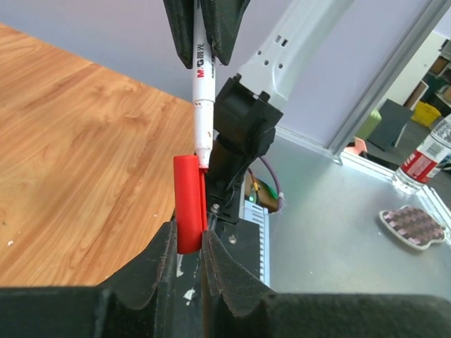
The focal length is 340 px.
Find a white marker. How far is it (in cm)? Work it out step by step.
Location: (203, 55)
Endpoints: (204, 27), (204, 168)
Size in the image = 168 - 27 = 141 px
True size ≈ 6.0 cm
Distance = focal length · true size / size in the image = 340 · 6.0 / 141 = 14.5 cm
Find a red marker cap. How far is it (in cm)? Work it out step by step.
Location: (188, 176)
Endpoints: (187, 155), (193, 252)
Size in the image = √((193 - 187)² + (252 - 155)²) = 97 px
True size ≈ 4.1 cm
Distance = focal length · true size / size in the image = 340 · 4.1 / 97 = 14.4 cm
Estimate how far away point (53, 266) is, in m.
0.32
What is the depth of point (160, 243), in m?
0.12
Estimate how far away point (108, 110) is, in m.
0.57
